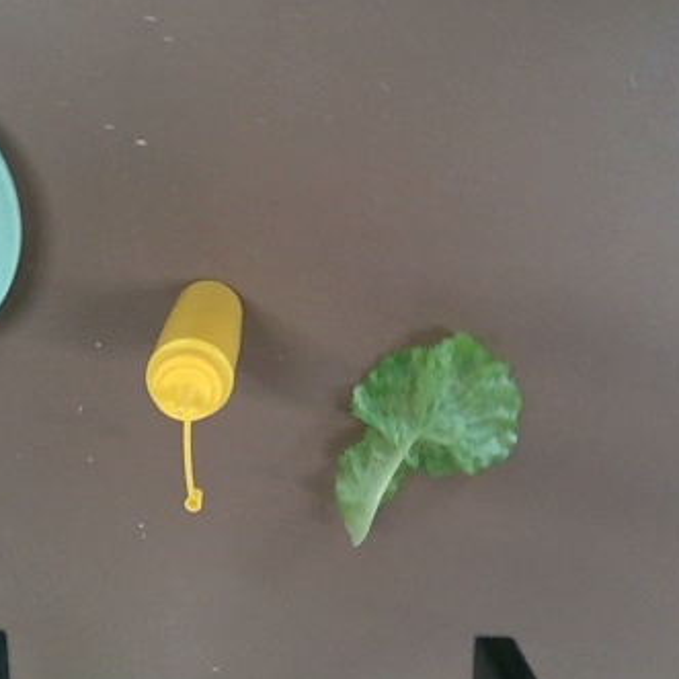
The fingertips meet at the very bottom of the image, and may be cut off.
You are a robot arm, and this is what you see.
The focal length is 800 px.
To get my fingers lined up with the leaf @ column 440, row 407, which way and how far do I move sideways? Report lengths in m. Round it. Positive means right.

+0.11

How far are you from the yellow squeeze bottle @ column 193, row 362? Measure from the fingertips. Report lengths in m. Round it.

0.27

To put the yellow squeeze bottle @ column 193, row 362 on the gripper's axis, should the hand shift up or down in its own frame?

up

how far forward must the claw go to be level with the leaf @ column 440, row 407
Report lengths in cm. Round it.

41

